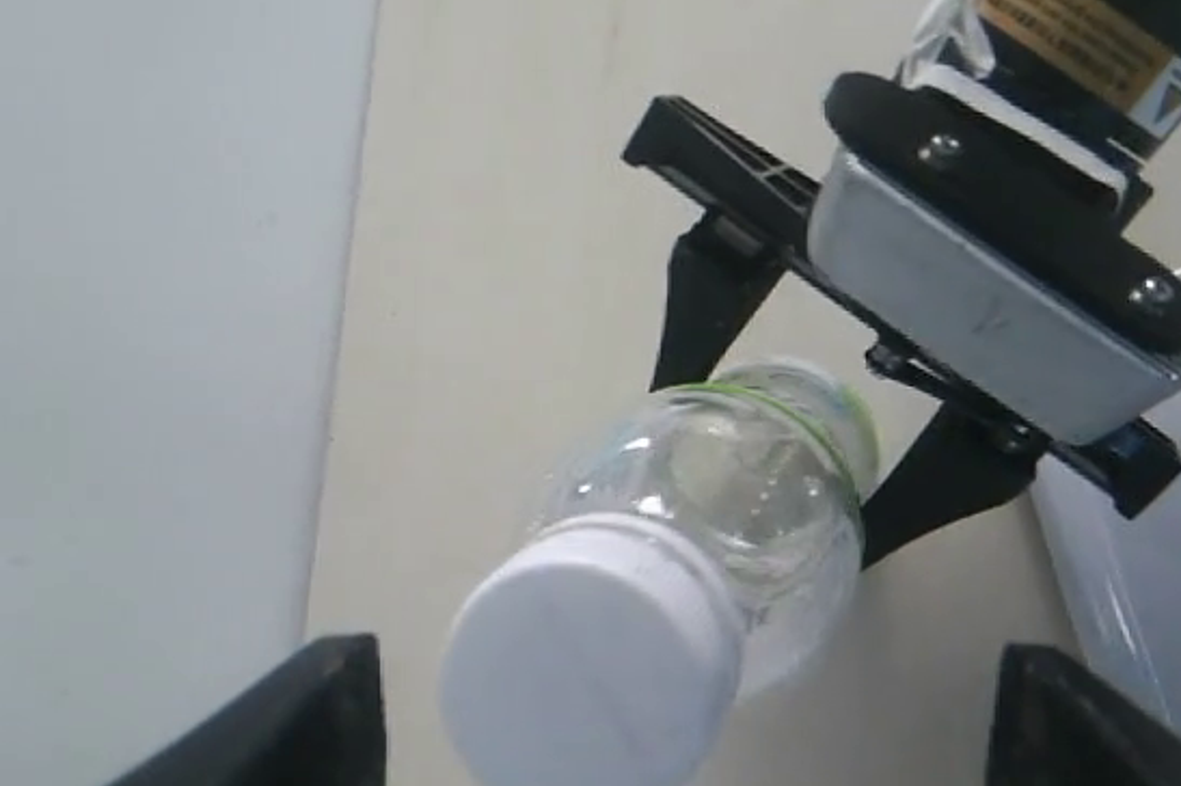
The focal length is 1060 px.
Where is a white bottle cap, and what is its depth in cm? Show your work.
Position in the image: (596, 646)
Endpoints: (484, 783), (706, 560)
Size in pixels = sqrt((706 - 484)^2 + (783 - 560)^2) = 315 px
Actual size ≈ 4.1 cm
Depth = focal length * actual size / size in pixels = 1060 * 4.1 / 315 = 13.8 cm
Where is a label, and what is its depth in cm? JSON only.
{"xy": [1043, 9], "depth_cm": 22.4}
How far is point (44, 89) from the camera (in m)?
0.386
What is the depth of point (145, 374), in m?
0.416
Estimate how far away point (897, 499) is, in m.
0.263
